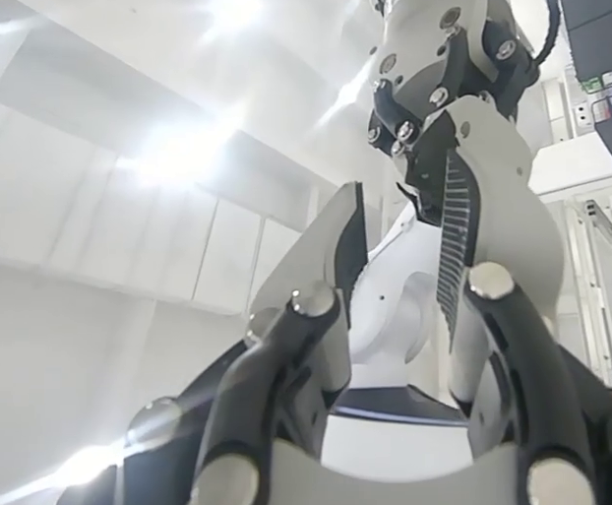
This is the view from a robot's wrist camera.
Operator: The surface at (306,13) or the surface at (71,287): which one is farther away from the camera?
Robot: the surface at (306,13)
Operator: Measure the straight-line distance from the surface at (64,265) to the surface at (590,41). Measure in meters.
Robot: about 5.75 m
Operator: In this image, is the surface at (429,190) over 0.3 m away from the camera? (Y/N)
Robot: N
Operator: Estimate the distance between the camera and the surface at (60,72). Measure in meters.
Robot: about 4.43 m
